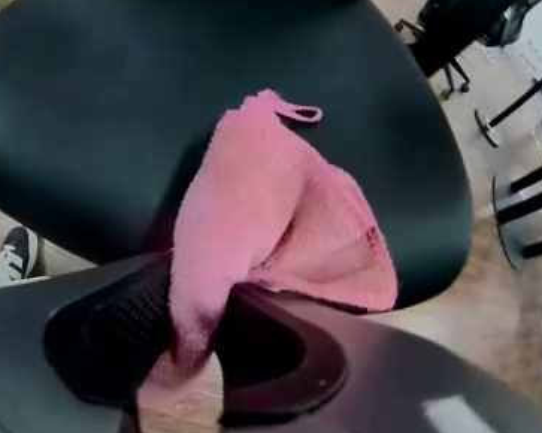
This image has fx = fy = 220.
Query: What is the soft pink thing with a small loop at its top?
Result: A cloth
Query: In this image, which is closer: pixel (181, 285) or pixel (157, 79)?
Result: Pixel (181, 285)
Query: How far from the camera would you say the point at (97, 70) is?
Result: 9.9 cm
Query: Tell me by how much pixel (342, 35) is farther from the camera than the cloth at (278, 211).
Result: 6.7 cm
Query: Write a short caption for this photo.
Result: A gripper holds a pink cloth in front of a dark, rounded surface.
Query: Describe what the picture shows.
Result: A black-tipped gripper is pinching a pink cloth over a dark, rounded surface, with a wooden floor, furniture legs and part of a shoe visible around it.
